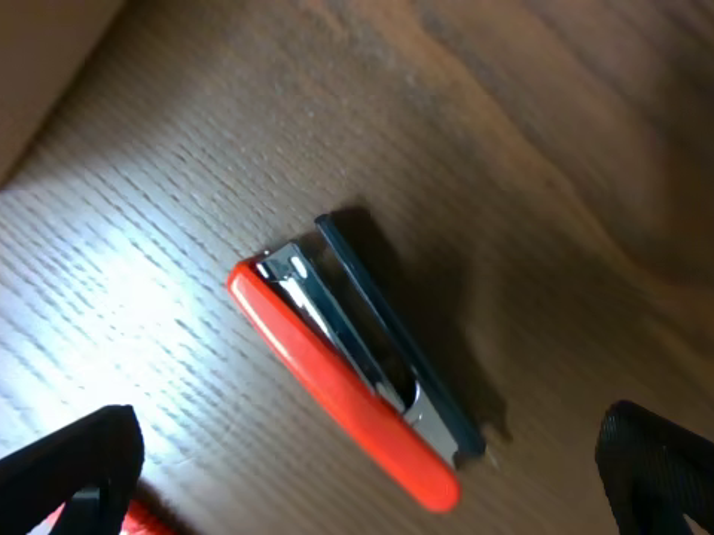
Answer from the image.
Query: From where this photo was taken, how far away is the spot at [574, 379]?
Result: The depth is 16.9 centimetres.
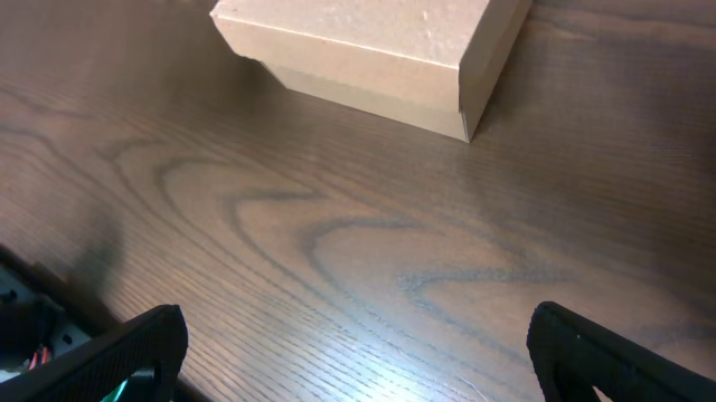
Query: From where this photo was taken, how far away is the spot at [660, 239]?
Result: The depth is 22.7 centimetres.
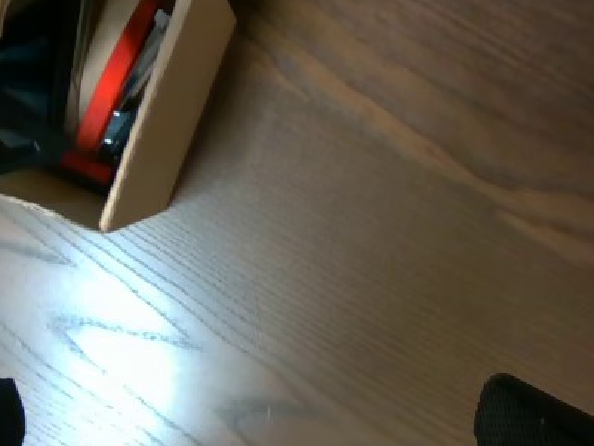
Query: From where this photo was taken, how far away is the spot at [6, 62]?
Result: The depth is 19.3 centimetres.
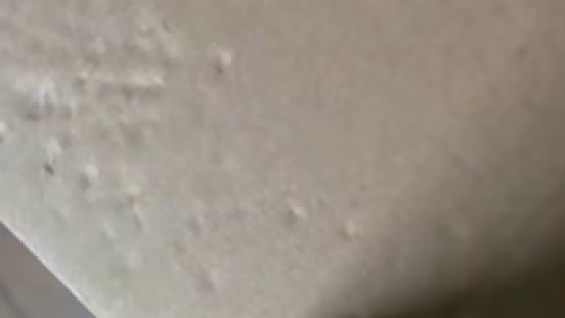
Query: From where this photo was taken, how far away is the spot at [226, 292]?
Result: The depth is 10.0 centimetres.
